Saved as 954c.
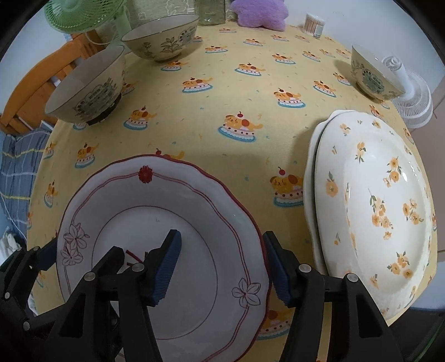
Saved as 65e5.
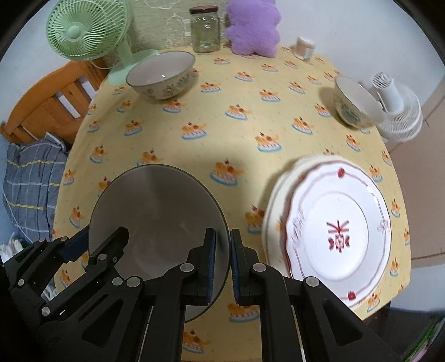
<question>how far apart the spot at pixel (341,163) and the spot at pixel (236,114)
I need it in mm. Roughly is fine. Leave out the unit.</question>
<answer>181</answer>
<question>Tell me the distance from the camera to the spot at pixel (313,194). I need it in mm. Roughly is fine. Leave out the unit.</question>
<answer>176</answer>
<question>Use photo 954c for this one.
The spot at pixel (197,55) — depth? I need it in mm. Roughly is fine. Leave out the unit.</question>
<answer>215</answer>
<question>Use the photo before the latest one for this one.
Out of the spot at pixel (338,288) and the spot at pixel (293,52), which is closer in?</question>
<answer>spot at pixel (338,288)</answer>
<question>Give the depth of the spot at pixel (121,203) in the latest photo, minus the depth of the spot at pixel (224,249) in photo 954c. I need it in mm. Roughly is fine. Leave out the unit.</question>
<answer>28</answer>
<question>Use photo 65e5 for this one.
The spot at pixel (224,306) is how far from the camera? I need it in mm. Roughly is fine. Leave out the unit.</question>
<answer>172</answer>
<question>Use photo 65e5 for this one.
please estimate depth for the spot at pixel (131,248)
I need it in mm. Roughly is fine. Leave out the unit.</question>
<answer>143</answer>
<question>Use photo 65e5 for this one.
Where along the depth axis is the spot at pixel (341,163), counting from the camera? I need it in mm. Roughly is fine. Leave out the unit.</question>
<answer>177</answer>
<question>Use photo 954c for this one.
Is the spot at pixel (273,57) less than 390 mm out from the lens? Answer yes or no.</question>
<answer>Yes.</answer>
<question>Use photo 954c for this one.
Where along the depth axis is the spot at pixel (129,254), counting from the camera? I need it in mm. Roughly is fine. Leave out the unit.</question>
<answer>119</answer>
